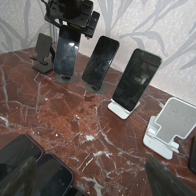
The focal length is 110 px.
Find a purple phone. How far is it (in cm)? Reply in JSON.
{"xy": [67, 50], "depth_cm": 36.5}
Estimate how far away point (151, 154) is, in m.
0.26
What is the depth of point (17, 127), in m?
0.26
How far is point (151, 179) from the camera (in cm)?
8.6
